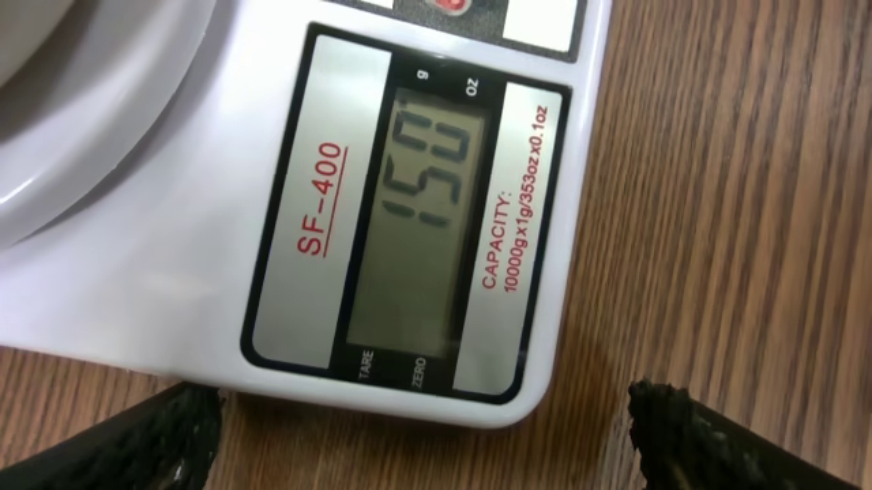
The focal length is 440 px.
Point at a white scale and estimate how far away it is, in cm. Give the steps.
Pixel: (314, 252)
Opposite edges: (92, 145), (576, 219)
Span in the image = sqrt((576 - 92)^2 + (219 - 145)^2) = 490 px
Real span ≈ 9.0 cm
Distance from the camera = focal length * real span / span in the image = 440 * 9.0 / 490 = 8.1 cm
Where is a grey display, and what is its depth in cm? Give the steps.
Pixel: (431, 161)
Opposite edges: (395, 349), (442, 99)
Span in the image = sqrt((442 - 395)^2 + (349 - 99)^2) = 254 px
Real span ≈ 5.1 cm
Distance from the camera = focal length * real span / span in the image = 440 * 5.1 / 254 = 8.8 cm
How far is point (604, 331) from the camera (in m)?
0.107
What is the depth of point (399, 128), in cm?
8.9
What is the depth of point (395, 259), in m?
0.088
